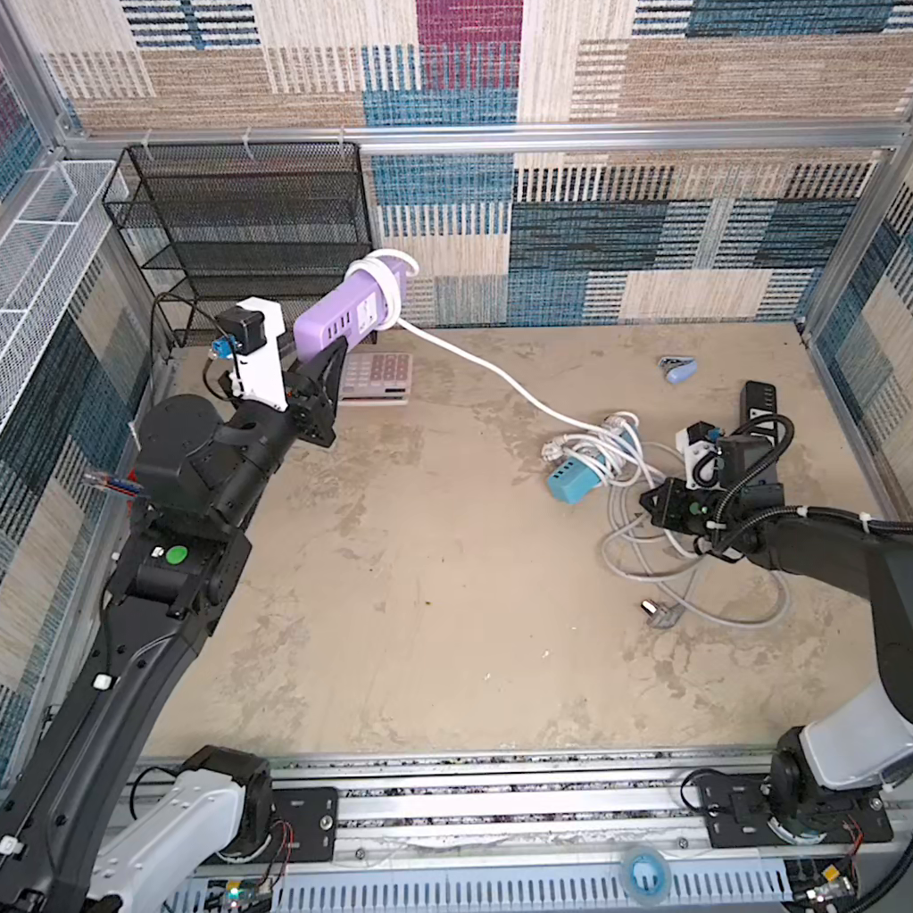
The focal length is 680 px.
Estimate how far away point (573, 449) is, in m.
1.01
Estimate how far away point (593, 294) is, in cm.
121.8
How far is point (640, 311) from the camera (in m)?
1.25
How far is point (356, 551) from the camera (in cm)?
96.4
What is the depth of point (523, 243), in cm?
113.5
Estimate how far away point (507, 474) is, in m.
1.05
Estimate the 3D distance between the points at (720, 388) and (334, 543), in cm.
68.2
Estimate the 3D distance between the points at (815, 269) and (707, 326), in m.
0.20
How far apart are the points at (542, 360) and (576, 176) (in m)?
0.32
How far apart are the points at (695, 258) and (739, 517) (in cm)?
55.6
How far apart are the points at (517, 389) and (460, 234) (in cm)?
37.7
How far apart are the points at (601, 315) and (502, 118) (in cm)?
43.3
